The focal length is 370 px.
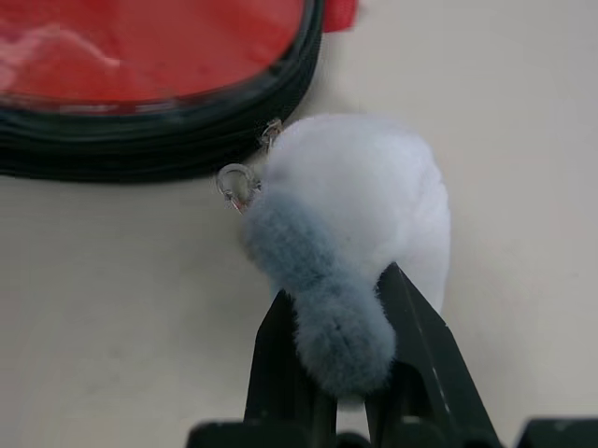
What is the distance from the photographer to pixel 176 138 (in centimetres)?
13.9

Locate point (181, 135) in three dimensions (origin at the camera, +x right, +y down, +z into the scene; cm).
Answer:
(-4.3, -3.3, 13.9)

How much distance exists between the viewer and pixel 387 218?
80 mm

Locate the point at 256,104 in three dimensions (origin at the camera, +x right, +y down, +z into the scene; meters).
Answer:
(-0.016, -0.048, 0.148)

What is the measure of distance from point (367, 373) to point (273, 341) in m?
0.02

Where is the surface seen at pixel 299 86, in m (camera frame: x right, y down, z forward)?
(0.002, -0.062, 0.165)

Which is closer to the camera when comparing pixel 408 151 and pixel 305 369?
pixel 305 369

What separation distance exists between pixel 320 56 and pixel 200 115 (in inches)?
3.38

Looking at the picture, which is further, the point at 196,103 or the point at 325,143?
the point at 196,103

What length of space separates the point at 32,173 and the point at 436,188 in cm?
14.8

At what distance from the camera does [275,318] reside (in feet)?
0.22

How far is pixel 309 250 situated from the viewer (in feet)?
0.20

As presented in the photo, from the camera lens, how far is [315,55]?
0.573ft

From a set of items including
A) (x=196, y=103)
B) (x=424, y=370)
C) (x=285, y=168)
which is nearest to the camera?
(x=424, y=370)

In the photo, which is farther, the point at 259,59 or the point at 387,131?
the point at 259,59

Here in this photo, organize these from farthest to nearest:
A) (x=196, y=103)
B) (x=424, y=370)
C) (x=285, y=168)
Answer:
(x=196, y=103), (x=285, y=168), (x=424, y=370)

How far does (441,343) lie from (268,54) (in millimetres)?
138

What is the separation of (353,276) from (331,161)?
29 millimetres

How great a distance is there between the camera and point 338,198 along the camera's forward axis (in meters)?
0.08

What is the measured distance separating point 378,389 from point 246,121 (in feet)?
0.38

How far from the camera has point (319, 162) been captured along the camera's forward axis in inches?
3.22

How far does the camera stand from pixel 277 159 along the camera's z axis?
0.09 metres

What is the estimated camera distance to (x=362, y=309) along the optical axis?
60 millimetres
